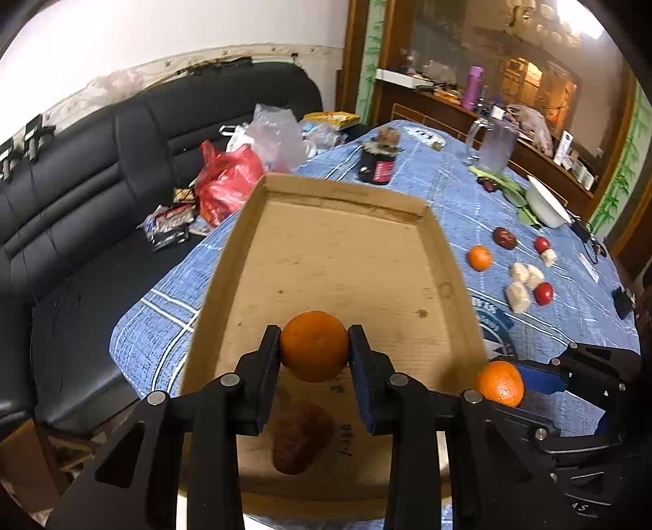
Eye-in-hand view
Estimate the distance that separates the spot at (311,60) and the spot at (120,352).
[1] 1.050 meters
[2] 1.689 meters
[2]
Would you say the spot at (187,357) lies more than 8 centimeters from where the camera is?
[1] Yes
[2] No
[1]
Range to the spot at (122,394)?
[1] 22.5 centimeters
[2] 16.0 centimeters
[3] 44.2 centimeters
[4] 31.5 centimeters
[3]
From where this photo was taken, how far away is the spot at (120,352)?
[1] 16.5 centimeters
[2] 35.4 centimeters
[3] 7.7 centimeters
[1]
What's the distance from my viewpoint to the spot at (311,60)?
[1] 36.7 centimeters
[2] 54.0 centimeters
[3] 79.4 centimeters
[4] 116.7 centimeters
[4]
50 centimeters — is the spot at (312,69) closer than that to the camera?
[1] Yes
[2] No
[2]
